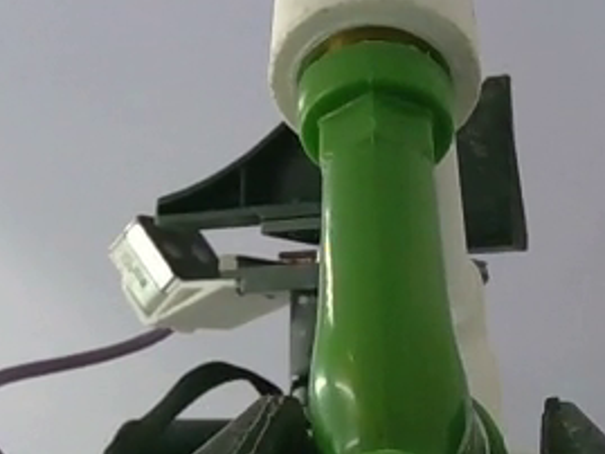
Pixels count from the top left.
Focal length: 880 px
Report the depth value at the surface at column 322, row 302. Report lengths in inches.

Approx. 4.9 in.

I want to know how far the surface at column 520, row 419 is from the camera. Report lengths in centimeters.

Approx. 62.0 cm.

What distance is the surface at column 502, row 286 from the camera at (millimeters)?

Approx. 654 mm.

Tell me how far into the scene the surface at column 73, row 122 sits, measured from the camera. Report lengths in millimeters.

Approx. 787 mm.

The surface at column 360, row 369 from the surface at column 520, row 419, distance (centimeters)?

Approx. 54.4 cm.

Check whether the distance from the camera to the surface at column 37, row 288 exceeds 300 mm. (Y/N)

Y.

